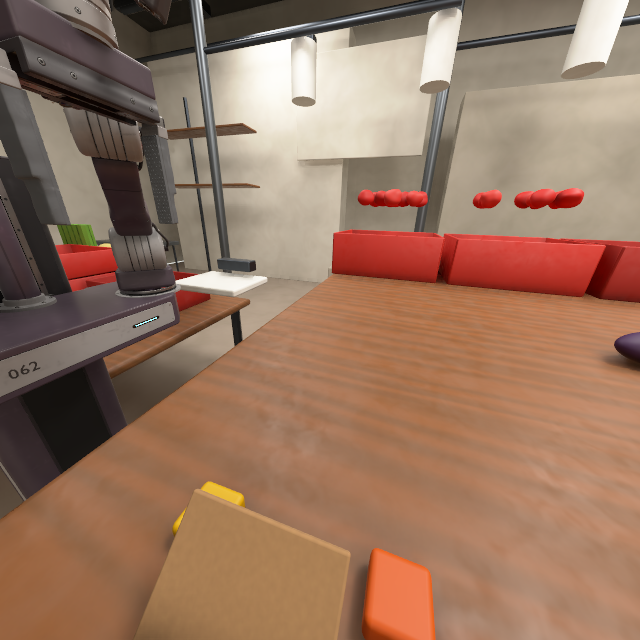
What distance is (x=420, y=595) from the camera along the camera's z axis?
7.45 inches

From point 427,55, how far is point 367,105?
1.254m

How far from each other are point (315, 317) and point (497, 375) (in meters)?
0.487

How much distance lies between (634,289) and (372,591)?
153.7 cm

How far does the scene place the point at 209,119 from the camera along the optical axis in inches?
110.13

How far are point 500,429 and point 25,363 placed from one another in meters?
0.749

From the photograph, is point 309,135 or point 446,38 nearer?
point 446,38

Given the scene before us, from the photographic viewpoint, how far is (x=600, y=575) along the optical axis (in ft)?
0.741

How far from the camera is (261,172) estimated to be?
4.098 m

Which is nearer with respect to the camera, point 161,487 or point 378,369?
point 161,487

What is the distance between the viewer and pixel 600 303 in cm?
100.5

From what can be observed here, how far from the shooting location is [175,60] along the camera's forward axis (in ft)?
12.762

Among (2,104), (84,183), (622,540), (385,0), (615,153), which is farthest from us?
(84,183)

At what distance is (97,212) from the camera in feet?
14.309

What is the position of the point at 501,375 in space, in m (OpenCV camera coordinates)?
(0.381, 0.116, 0.515)

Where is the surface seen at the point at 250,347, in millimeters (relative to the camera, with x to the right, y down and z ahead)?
(-169, 67, 596)

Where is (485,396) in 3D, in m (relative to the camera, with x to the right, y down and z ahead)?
(0.305, 0.141, 0.452)

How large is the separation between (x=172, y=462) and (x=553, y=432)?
1.816 ft

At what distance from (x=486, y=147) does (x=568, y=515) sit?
4.248m

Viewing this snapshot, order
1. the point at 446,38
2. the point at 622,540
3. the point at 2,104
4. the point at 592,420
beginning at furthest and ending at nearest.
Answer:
the point at 446,38, the point at 592,420, the point at 622,540, the point at 2,104

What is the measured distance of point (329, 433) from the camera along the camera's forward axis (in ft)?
1.200

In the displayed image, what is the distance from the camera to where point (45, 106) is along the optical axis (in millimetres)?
3578
